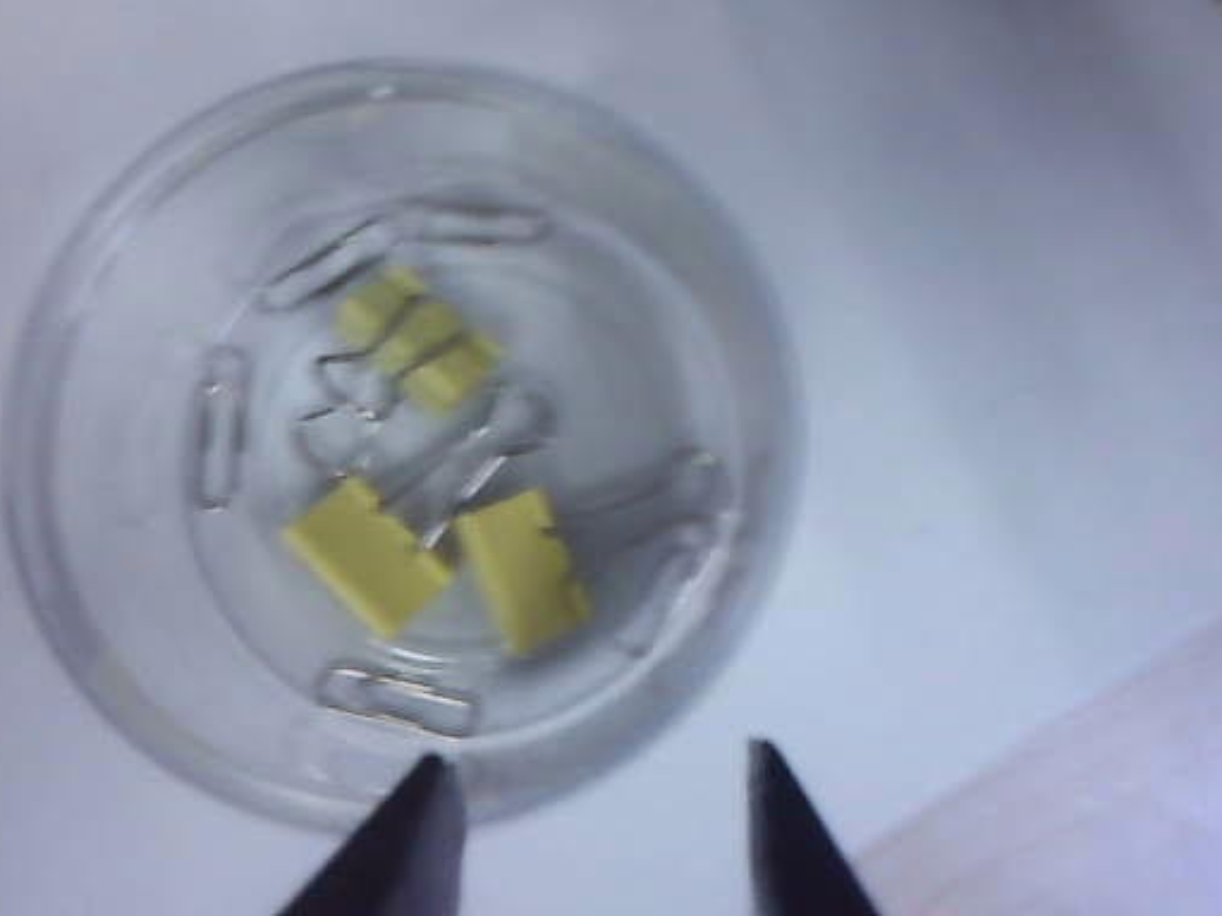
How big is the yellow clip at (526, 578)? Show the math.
Physical size ≈ 2.6 cm
Opposite edges: (496, 503), (551, 639)
Size in the image = √((551 - 496)² + (639 - 503)²) = 147 px
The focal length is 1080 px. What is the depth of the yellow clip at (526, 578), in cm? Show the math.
Distance = focal length · physical size / size in the image = 1080 · 2.6 / 147 = 19.1 cm
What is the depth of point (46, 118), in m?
0.199
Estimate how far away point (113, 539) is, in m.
0.189
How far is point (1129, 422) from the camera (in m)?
0.222
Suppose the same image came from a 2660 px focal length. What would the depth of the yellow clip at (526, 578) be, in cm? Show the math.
Distance = focal length · physical size / size in the image = 2660 · 2.6 / 147 = 47.0 cm
